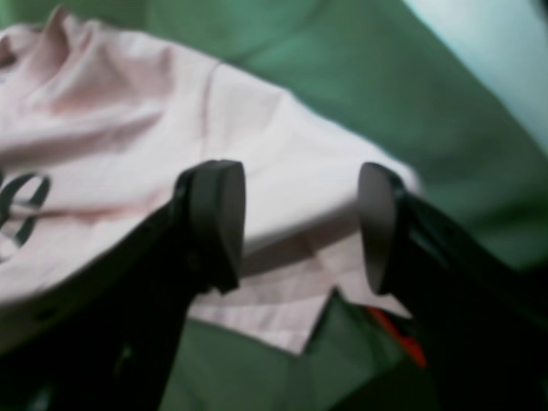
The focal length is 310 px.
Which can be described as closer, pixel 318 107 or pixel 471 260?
pixel 471 260

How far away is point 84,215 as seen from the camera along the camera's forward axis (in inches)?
9.84

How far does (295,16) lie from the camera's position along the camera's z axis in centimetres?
25.1

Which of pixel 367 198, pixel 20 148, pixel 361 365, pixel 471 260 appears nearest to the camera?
pixel 471 260

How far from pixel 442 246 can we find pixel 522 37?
25.0 centimetres

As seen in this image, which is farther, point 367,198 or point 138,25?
point 138,25

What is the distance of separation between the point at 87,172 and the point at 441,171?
0.263 metres

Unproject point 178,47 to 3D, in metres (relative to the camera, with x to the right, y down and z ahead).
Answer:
(-0.076, -0.128, 0.260)

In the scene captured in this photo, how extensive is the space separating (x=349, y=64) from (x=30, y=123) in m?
0.261

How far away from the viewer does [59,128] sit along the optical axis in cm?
26.4

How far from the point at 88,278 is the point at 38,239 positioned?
0.229 metres

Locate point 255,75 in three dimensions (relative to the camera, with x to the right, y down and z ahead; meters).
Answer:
(-0.014, -0.102, 0.247)

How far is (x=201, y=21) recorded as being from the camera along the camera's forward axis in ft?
0.876

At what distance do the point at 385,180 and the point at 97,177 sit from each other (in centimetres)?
23.3

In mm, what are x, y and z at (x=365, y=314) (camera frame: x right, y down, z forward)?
(60, 72, 200)

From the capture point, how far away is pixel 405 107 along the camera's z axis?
22.0 cm

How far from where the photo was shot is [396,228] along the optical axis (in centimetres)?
8.0

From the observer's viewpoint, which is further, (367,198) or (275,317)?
(275,317)

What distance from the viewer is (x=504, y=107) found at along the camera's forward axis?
20.6cm

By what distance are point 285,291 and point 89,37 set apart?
26.9cm

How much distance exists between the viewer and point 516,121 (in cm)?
20.2

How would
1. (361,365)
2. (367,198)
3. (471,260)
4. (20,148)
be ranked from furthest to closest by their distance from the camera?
(20,148), (361,365), (367,198), (471,260)

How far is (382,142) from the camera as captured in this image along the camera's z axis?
0.219 metres
